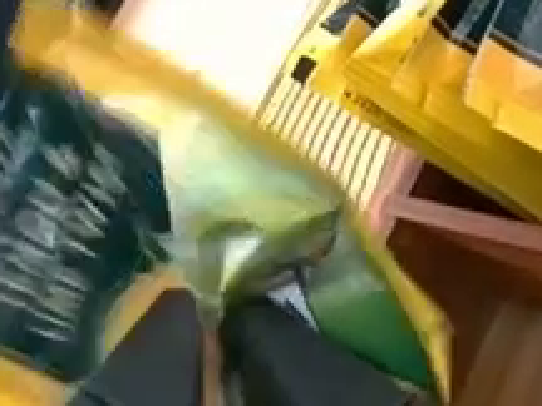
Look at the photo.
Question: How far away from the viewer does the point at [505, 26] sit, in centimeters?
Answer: About 12.0 centimetres

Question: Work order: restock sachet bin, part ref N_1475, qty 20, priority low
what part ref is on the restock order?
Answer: N_1475

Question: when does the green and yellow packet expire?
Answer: Can't tell the expiry date from this photo.

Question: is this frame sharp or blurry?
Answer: It's blurry, with what looks like motion blur on the left side.

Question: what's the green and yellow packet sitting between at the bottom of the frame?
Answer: the dark gripper fingers

